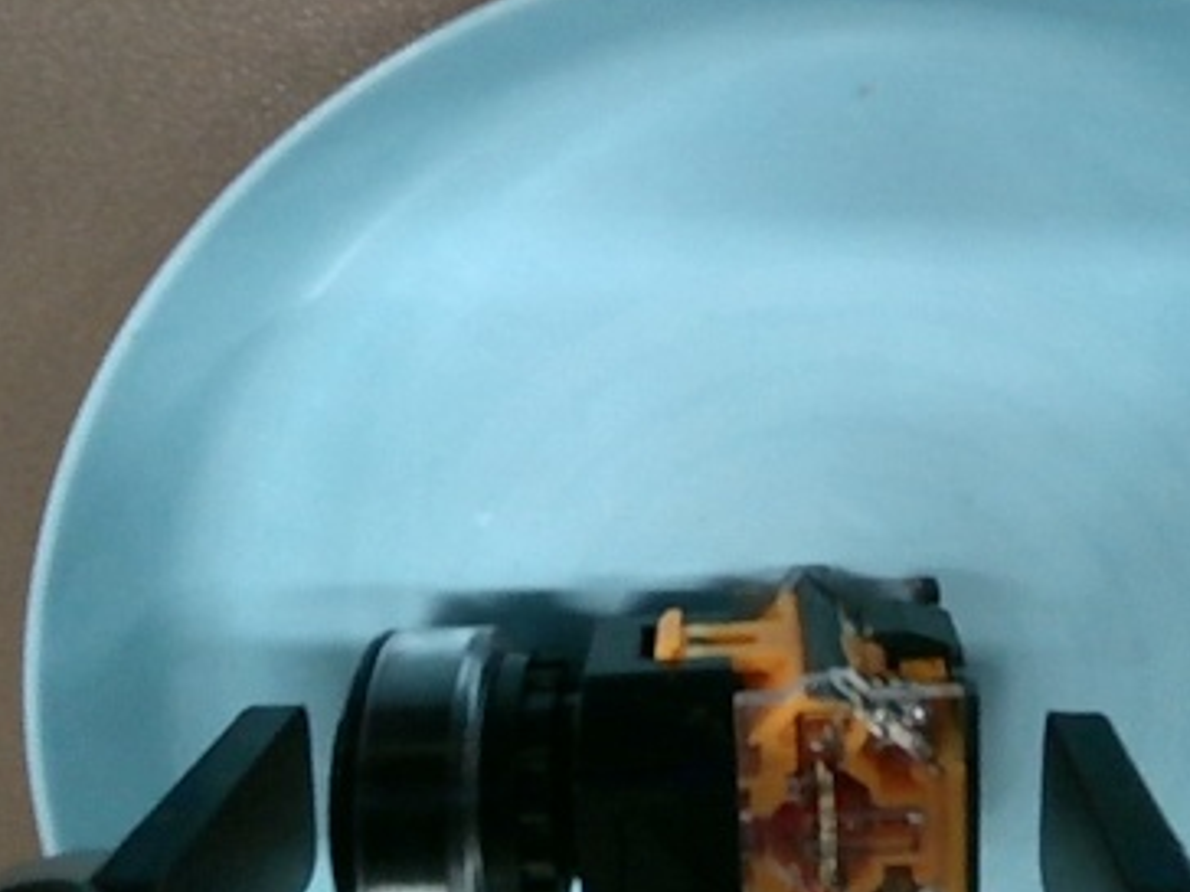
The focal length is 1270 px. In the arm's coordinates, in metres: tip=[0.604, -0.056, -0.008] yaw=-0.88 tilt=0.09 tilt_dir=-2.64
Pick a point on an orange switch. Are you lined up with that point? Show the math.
Orange switch: pixel (763, 785)
Going straight down, the gripper lands at: (676, 783)
Gap right in the image ≈ 0.012 m
Gap up in the image ≈ 0.018 m
Image right, in the arm's axes = (cos(yaw), sin(yaw)) = (cos(-0.88), sin(-0.88)) = (0.637, -0.771)
Image up, in the arm's axes = (-sin(yaw), cos(yaw)) = (0.771, 0.637)
Move = gap right · image right + gap up · image up = 0.012 · (0.637, -0.771) + 0.018 · (0.771, 0.637) = (0.022, 0.002) m
Goal = tip + move = (0.604, -0.056) + (0.022, 0.002) = (0.626, -0.054) m
Distance to move = √(0.022² + 0.002²) = 0.022 m
Lined up (within 0.02 m)? 0.022 ≥ 0.02, so no
